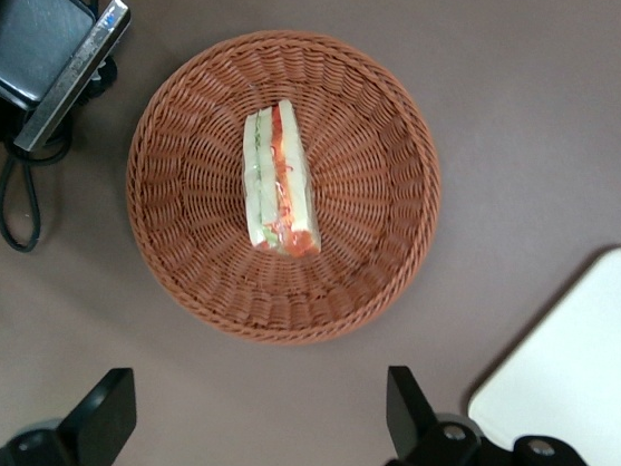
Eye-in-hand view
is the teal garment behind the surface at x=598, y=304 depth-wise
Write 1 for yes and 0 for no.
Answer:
No teal garment in view, so I can't say.
What is the distance between the camera and the surface at x=611, y=455? Use millimetres.
Answer:
498 mm
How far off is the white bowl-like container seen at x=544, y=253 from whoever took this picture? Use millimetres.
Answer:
This photo doesn't show any white bowl-like container.
Find any tray. Give the pixel, then the depth in millimetres.
Answer:
x=593, y=394, 485 mm
Give the pixel coordinates of a sandwich.
Answer:
x=279, y=182
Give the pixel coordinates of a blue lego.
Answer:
I can't see the blue lego here.
Depth estimate for the surface at x=289, y=122, please. Use millimetres.
Answer:
393 mm
